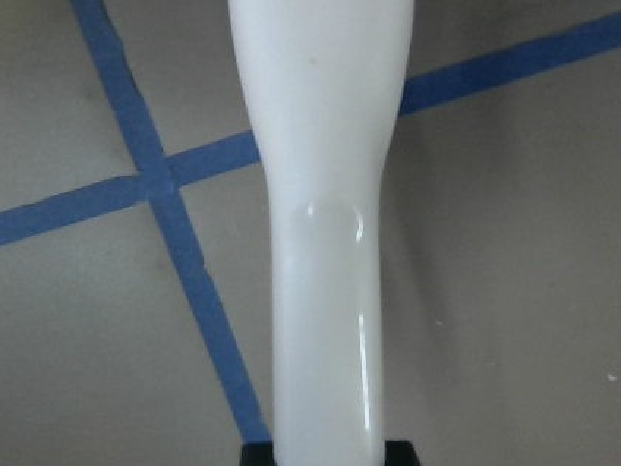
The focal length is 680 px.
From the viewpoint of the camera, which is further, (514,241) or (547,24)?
(514,241)

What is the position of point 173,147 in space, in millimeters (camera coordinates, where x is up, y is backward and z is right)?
(26, -201, -41)

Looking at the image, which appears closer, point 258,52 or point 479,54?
point 258,52

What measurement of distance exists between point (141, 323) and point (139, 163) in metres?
0.053

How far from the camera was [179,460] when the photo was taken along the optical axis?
0.779 ft

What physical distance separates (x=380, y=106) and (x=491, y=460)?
0.521ft

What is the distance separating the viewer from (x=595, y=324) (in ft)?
0.757

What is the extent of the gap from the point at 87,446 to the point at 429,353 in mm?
123

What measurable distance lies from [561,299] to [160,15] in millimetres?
154

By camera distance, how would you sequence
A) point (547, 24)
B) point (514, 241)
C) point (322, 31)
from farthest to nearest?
1. point (514, 241)
2. point (547, 24)
3. point (322, 31)

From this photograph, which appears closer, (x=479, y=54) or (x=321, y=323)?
(x=321, y=323)

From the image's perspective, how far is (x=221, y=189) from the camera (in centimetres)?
20.7

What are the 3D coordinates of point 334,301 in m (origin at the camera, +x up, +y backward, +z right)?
(-0.014, -0.138, 0.005)

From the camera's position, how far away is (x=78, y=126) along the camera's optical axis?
198 millimetres

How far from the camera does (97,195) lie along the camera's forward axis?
20.5 centimetres

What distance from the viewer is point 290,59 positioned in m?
0.137

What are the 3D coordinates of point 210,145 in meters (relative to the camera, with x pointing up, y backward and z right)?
(0.026, -0.202, -0.030)

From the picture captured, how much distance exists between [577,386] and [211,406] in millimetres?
126

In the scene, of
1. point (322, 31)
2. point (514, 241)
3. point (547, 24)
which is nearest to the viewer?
point (322, 31)

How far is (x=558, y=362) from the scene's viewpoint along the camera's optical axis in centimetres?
23.4

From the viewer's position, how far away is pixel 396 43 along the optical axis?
0.141 meters

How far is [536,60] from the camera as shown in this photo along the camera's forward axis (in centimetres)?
20.1

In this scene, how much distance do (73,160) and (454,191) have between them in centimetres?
11.6
